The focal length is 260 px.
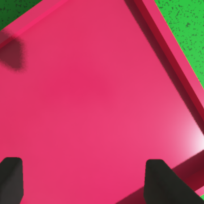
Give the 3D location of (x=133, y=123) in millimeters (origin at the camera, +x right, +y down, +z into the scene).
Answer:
(28, 20, 234)

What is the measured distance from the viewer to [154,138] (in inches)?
9.43

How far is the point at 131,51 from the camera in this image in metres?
0.219

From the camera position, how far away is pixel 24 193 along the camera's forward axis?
241mm

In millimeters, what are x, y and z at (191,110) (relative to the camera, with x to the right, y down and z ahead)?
(80, 7, 236)

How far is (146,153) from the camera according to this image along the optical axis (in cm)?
24.2

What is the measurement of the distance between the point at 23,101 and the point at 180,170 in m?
0.159

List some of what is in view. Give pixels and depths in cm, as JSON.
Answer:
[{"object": "tray", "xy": [77, 106], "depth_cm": 22.6}]

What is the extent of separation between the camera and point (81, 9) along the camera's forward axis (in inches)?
8.14

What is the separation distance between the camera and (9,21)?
0.206 metres

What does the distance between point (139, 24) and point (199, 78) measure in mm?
73

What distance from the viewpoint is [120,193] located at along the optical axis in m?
0.250

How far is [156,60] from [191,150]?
0.304 ft

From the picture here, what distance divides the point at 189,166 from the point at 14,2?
0.700ft

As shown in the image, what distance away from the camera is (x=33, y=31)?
20.7 centimetres
